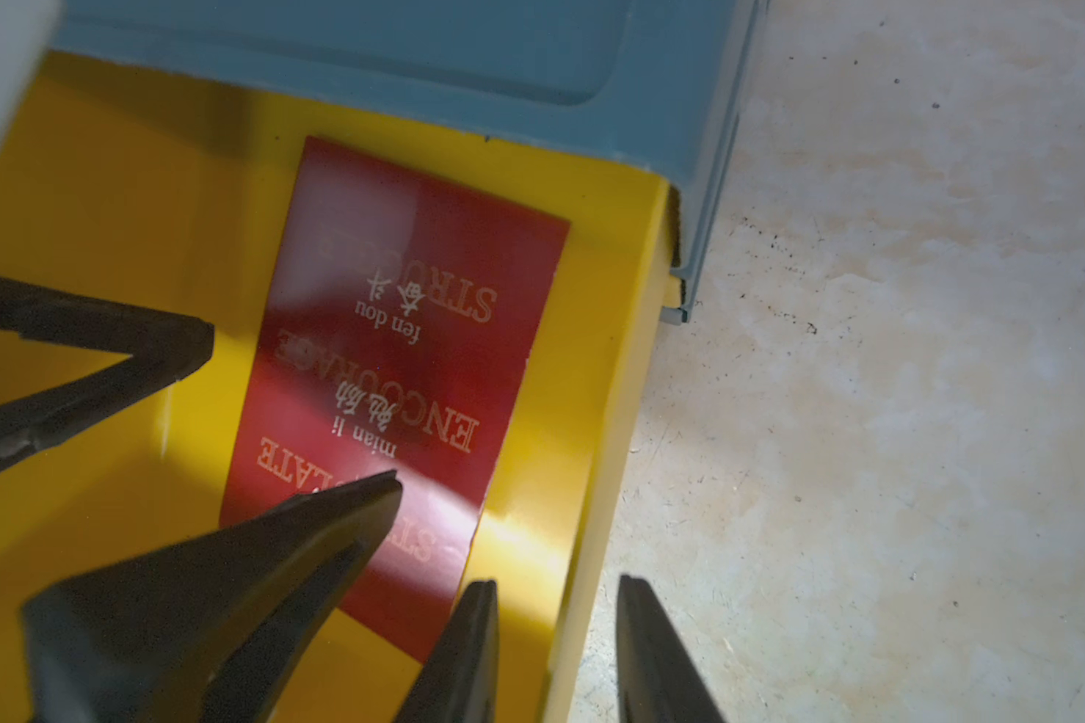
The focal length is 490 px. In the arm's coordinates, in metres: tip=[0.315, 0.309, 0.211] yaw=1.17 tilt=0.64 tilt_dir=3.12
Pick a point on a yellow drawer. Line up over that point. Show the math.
Yellow drawer: pixel (132, 195)
Where the gripper would land: (583, 559)
Gap right in the image ≈ -0.152 m
Gap up in the image ≈ 0.091 m
Image right, in the arm's axes = (cos(yaw), sin(yaw)) = (cos(1.17), sin(1.17)) = (0.390, 0.921)
Image up, in the arm's axes = (-sin(yaw), cos(yaw)) = (-0.921, 0.390)
Move = gap right × image right + gap up × image up = -0.152 × (0.390, 0.921) + 0.091 × (-0.921, 0.390) = (-0.143, -0.105) m
New position = tip + move = (0.315, 0.309) + (-0.143, -0.105) = (0.172, 0.204) m
Length of the move = √((-0.143)² + (-0.105)²) = 0.177 m
Lined up already (within 0.02 m)? 0.177 ≥ 0.02, so no
